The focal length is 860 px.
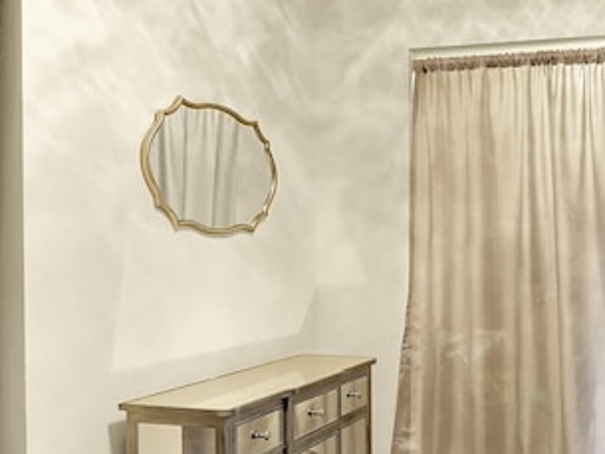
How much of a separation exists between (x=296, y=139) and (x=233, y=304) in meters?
0.95

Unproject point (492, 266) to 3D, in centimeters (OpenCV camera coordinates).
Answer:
(83, 17, 370)

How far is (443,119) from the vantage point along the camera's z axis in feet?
12.5

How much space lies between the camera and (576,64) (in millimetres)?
3596

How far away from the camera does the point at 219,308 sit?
3188 millimetres

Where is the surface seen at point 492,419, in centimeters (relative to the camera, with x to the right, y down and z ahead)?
(83, 83, 365)

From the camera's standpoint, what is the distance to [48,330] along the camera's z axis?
2.37 metres

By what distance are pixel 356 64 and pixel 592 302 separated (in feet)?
5.00

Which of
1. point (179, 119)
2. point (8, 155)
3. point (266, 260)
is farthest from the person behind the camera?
point (266, 260)

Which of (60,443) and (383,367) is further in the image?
(383,367)

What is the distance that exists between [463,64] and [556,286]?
41.3 inches

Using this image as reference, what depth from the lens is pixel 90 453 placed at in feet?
8.20

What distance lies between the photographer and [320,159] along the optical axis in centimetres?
408

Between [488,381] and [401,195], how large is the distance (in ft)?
3.04

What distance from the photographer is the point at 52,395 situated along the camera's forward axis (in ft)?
7.78

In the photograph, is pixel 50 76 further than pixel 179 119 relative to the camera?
No

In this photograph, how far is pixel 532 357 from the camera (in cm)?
360

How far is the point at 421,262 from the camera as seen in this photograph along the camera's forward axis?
3803 millimetres

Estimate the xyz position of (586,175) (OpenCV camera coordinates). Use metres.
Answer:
(1.18, -0.21, 3.54)

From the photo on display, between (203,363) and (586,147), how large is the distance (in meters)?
1.80

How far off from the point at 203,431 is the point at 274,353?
45.8 inches

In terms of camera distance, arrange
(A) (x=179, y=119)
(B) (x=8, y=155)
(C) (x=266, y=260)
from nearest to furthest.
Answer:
(B) (x=8, y=155), (A) (x=179, y=119), (C) (x=266, y=260)

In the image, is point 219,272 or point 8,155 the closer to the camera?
point 8,155
